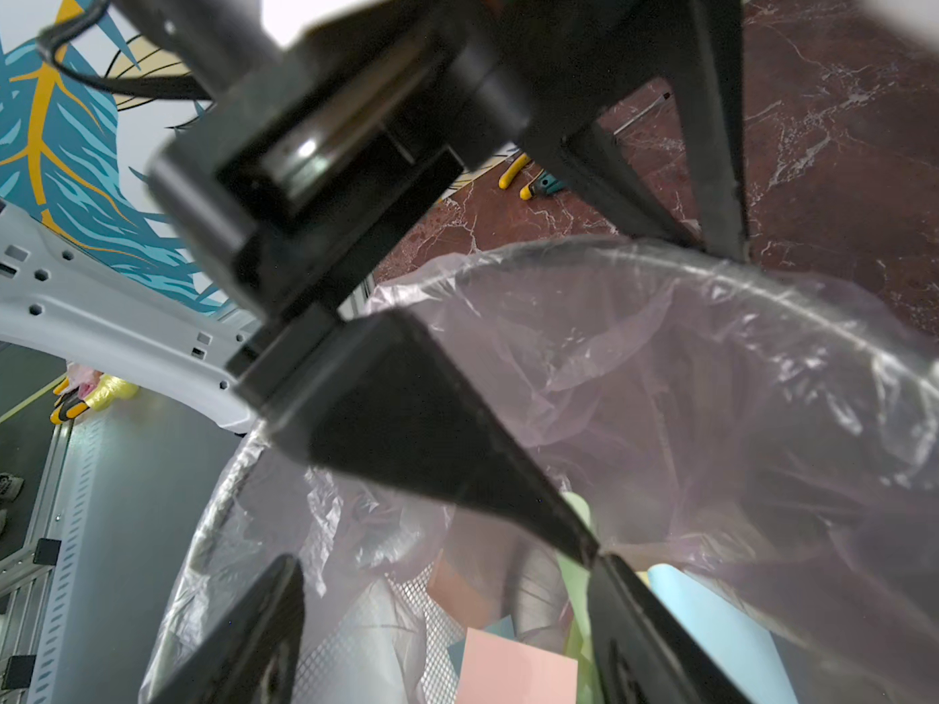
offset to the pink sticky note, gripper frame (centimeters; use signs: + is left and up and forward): -3, -15, 6
